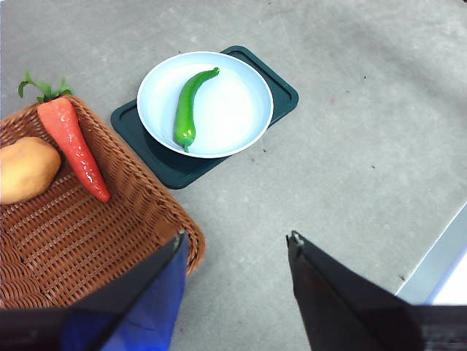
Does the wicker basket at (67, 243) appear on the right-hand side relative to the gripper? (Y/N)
N
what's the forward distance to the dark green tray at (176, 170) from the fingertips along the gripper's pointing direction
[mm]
Roughly 327 millimeters ahead of the tips.
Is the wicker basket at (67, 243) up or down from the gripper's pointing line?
You'd move down.
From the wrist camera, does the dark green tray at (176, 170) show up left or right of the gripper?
Left for the dark green tray at (176, 170).
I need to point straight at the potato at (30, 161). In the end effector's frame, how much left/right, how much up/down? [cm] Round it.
Shift 24 centimeters left and 5 centimeters down.
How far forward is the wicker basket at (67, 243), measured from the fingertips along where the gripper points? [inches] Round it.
It's 9 inches.
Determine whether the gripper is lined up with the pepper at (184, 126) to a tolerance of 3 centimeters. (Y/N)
N
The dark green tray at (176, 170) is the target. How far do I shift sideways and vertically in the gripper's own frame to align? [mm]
Shift 88 millimeters left and 82 millimeters down.
